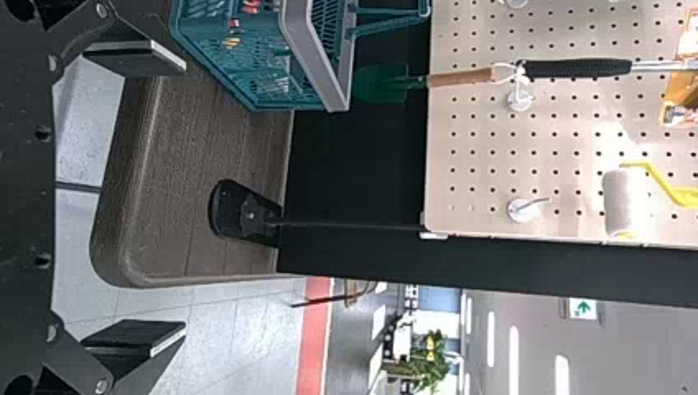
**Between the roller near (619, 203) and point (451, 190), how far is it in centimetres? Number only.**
20.6

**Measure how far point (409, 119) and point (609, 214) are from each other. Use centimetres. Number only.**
33.8

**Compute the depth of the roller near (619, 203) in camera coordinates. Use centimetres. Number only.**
40.5

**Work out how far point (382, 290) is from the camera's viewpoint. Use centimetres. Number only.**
471.8

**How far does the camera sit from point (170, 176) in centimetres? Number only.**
38.1

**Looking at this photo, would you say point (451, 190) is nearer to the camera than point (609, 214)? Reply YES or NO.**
NO

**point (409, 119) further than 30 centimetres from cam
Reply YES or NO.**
YES

